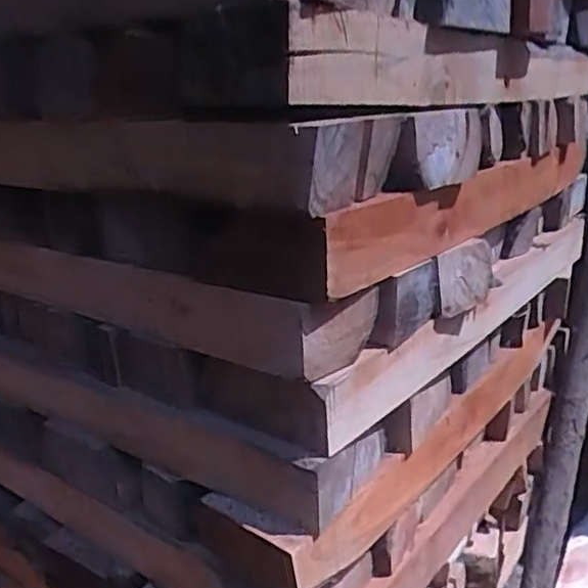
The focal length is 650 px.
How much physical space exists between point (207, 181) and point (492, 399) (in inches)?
28.79

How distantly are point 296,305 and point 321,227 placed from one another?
91 mm

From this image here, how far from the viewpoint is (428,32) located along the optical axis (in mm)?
822

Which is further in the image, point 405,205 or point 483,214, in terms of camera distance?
point 483,214

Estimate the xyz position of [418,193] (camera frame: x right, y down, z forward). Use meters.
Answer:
(0.155, -0.124, 0.800)

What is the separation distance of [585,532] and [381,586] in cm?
101.1

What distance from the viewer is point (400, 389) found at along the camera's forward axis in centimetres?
85.1

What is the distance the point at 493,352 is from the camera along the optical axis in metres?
1.23

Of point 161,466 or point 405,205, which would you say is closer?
point 405,205

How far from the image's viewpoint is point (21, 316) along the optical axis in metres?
1.11

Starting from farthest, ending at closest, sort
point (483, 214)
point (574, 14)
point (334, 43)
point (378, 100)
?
point (574, 14), point (483, 214), point (378, 100), point (334, 43)

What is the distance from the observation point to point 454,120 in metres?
0.86

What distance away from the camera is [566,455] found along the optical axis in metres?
1.47

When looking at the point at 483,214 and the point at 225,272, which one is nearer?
the point at 225,272

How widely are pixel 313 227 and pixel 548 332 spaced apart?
1019mm

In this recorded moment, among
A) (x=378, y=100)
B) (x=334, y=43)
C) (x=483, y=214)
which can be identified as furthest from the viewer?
(x=483, y=214)

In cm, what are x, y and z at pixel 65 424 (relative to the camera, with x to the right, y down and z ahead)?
(-36.5, 21.0, 104.5)

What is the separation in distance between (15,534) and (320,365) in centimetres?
76.5

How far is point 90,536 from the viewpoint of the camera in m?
1.06

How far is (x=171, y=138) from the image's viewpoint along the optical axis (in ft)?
2.43

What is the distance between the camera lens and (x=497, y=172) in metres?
1.05

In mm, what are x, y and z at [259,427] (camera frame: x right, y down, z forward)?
(-43, 165, 799)

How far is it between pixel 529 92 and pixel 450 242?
1.241 feet
